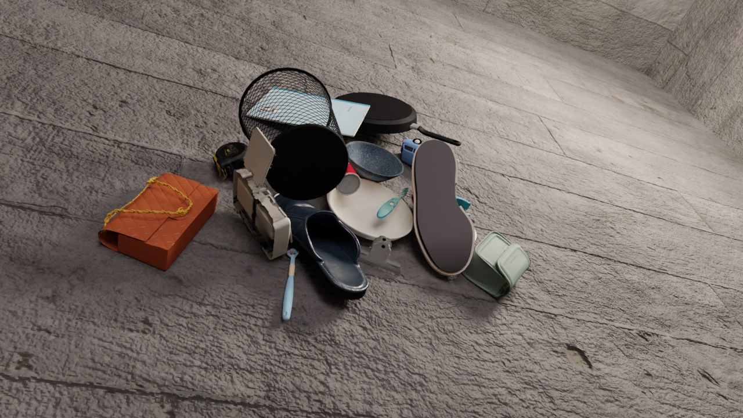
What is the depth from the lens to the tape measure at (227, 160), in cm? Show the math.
Opposite edges: (229, 142), (229, 178)
Physical span parallel to the image plane ≈ 6.9 cm
Apparent span = 178 − 142 = 36 px
Focal length ≈ 530 px
Distance = focal length × physical span / apparent span = 530 × 6.9 / 36 = 101.6 cm
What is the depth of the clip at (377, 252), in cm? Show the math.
Opposite edges: (360, 261), (395, 261)
Physical span parallel to the image plane ≈ 6.5 cm
Apparent span = 395 − 360 = 35 px
Distance = focal length × physical span / apparent span = 530 × 6.5 / 35 = 98.4 cm
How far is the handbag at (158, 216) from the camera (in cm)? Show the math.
Opposite edges: (188, 178), (125, 255)
Physical span parallel to the image plane ≈ 15.6 cm
Apparent span = √((188 − 125)² + (255 − 178)²) = 99 px
Distance = focal length × physical span / apparent span = 530 × 15.6 / 99 = 83.5 cm
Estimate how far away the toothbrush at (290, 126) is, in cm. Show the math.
Opposite edges: (274, 126), (338, 129)
Physical span parallel to the image plane ≈ 15.1 cm
Apparent span = √((338 − 274)² + (129 − 126)²) = 64 px
Distance = focal length × physical span / apparent span = 530 × 15.1 / 64 = 125.0 cm
